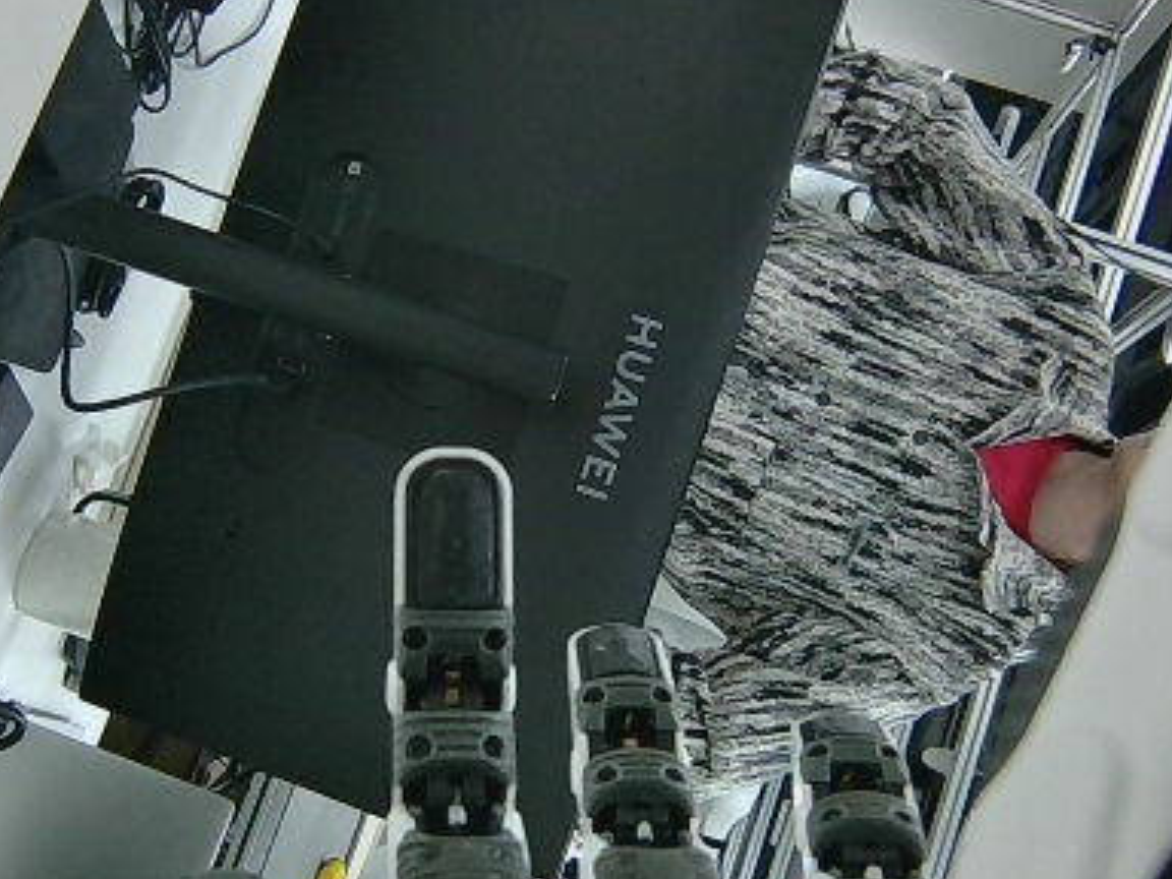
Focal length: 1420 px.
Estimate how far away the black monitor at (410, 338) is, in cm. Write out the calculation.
Physical span ~ 35.1 cm
Opposite edges: (72, 225), (701, 435)
Apparent span = sqrt((701 - 72)**2 + (435 - 225)**2) = 663 px
Depth = focal length * physical span / apparent span = 1420 * 35.1 / 663 = 75.2 cm
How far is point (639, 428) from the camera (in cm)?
78.3
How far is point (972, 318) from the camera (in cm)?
139.8
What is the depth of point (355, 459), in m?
0.814
